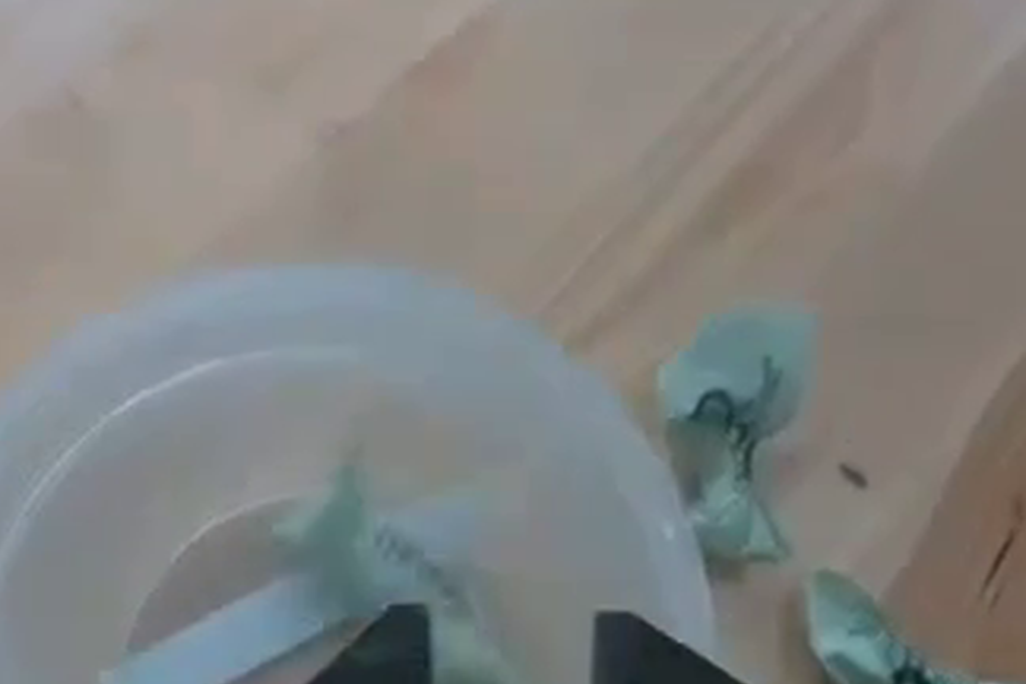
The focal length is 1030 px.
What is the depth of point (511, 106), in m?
0.214
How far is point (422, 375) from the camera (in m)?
0.195
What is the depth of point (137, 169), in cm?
20.1
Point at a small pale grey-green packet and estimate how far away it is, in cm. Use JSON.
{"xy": [736, 378], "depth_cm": 20.1}
